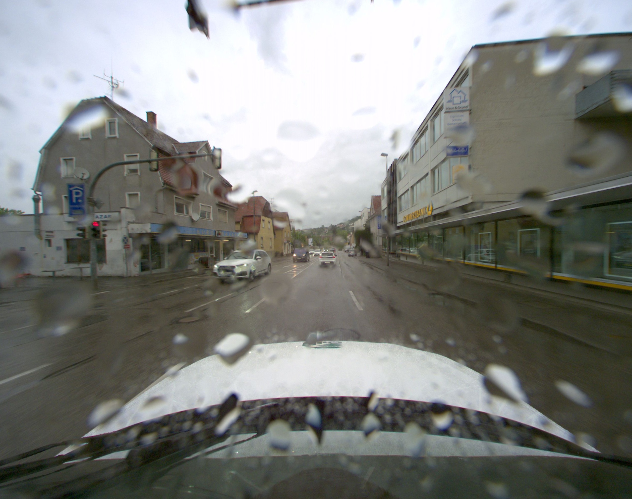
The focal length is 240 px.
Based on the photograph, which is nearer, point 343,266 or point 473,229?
point 473,229

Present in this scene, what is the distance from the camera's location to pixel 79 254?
18.3 m

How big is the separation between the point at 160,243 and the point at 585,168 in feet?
81.9

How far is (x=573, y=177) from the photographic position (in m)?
10.6

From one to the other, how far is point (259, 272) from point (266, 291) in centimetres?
463

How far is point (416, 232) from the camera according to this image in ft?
63.6

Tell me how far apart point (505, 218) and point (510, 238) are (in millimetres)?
2216

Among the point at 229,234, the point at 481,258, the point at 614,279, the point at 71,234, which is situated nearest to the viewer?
the point at 614,279

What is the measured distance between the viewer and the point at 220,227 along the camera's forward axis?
26534 mm

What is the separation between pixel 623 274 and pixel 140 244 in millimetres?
21829

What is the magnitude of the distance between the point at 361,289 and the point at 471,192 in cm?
718

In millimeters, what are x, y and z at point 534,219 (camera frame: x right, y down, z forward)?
(7959, -1094, 8702)

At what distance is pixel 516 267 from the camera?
8321 mm

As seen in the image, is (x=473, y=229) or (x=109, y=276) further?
(x=109, y=276)

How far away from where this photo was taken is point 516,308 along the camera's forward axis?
585 cm

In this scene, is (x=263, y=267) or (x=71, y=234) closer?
(x=263, y=267)

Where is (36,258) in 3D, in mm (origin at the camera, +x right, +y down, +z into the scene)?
(-18177, 574, 15960)

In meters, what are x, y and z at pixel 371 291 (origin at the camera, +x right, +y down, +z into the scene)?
(2.11, 1.59, 9.24)

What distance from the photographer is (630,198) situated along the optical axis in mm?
4981

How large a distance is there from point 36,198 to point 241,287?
16.0 metres

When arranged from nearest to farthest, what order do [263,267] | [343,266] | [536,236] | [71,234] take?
[536,236] → [263,267] → [71,234] → [343,266]

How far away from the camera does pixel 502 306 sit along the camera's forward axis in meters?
6.05

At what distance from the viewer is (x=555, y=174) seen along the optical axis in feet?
35.2
